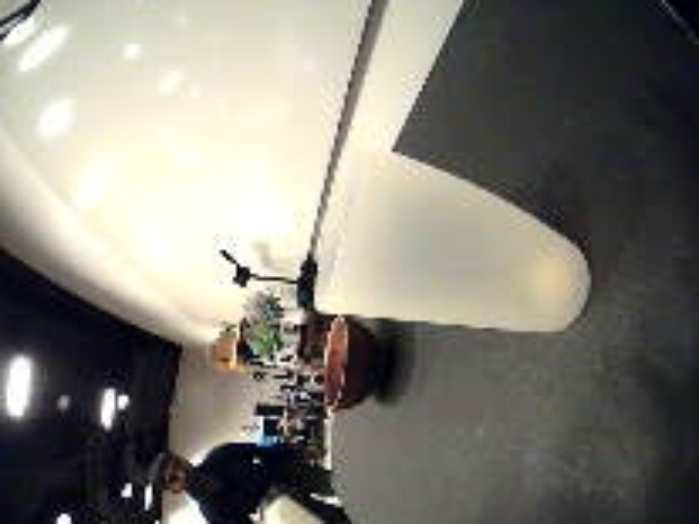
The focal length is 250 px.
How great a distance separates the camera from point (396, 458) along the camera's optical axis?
12.78 inches

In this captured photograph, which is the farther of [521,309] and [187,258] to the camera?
[187,258]

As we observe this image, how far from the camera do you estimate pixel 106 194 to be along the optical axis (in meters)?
0.865

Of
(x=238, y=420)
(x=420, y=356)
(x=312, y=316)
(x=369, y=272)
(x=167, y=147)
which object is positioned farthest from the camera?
(x=238, y=420)

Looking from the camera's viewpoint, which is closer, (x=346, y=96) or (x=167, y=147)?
(x=346, y=96)

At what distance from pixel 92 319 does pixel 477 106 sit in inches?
200.66

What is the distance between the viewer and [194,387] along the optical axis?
482.8 centimetres

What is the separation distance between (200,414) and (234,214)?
576.8 cm

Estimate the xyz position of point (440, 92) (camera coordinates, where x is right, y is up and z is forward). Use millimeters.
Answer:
(176, 324, 443)

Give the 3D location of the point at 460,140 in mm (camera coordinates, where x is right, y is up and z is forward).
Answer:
(163, 181, 356)

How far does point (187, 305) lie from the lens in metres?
2.217

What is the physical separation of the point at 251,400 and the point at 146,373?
2368 millimetres

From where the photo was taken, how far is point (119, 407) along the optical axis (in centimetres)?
301.4

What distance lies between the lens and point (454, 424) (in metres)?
0.241

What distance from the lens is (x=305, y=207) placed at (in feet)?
3.145

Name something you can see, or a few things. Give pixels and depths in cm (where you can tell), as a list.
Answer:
- small red-brown container (342,353)
- white cup (457,248): 10.9 cm

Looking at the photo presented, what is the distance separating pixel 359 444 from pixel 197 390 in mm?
6067

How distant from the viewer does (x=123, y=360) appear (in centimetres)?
341.7
